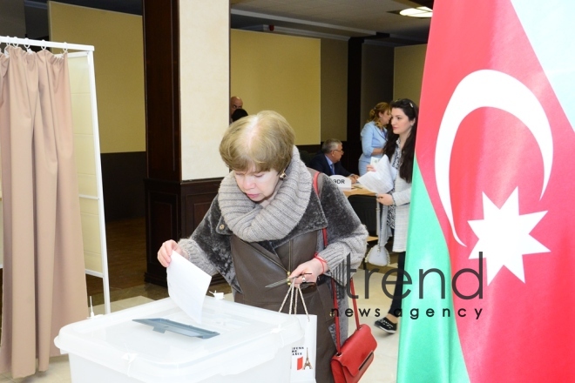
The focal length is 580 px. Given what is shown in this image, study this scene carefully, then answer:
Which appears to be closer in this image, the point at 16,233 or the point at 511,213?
the point at 511,213

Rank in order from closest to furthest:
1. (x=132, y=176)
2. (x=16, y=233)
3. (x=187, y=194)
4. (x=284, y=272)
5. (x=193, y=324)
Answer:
(x=193, y=324) → (x=284, y=272) → (x=16, y=233) → (x=187, y=194) → (x=132, y=176)

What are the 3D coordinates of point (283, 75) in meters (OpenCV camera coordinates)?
(-0.07, -2.12, 10.65)

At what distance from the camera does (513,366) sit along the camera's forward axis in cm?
86

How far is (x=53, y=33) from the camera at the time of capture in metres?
7.41

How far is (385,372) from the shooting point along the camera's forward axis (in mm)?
3328

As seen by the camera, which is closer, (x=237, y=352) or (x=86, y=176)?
(x=237, y=352)

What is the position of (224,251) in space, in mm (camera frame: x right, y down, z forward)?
(-192, 181, 1771)

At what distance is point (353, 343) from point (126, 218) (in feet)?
25.4

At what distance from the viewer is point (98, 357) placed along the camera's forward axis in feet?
3.63

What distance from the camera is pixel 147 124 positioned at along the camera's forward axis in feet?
16.9

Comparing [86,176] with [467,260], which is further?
[86,176]

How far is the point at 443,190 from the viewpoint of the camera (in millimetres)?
912

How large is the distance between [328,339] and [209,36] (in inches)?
149

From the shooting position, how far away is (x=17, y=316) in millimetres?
3006

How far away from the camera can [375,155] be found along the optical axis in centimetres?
695

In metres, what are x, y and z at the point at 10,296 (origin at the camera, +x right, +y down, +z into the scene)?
(-1.45, 0.55, 3.06)

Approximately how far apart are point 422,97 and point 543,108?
0.63 ft

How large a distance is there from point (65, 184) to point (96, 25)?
18.0 ft

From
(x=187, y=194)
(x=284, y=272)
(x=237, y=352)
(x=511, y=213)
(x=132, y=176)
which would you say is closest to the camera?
(x=511, y=213)

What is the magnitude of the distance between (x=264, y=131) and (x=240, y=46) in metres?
8.61

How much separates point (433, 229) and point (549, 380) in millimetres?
272

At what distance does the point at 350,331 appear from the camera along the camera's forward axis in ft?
12.9
